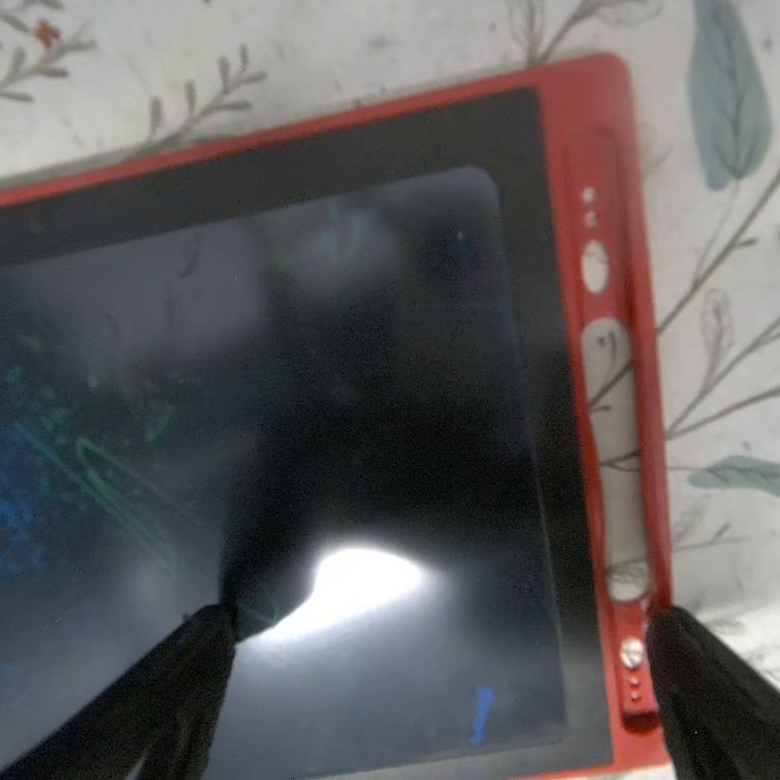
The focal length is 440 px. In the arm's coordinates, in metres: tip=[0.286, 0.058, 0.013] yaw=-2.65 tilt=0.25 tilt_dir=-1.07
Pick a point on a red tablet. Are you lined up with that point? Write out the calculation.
Red tablet: at (315, 379)
Going straight down, the gripper lands at: (450, 622)
Gap right in the picture ~ -0.026 m
Gap up in the picture ~ 0.053 m
Picture right, in the arm's axes = (cos(yaw), sin(yaw)) = (cos(-2.65), sin(-2.65)) = (-0.882, -0.472)
Picture up, in the arm's axes = (-sin(yaw), cos(yaw)) = (0.472, -0.882)
Move = gap right * picture right + gap up * picture up = -0.026 * (-0.882, -0.472) + 0.053 * (0.472, -0.882) = (0.048, -0.034) m
New position = tip + move = (0.286, 0.058) + (0.048, -0.034) = (0.334, 0.024) m
Distance to move = sqrt(0.048**2 + (-0.034)**2) = 0.059 m
Lined up (within 0.02 m)? 0.059 >= 0.02, so no
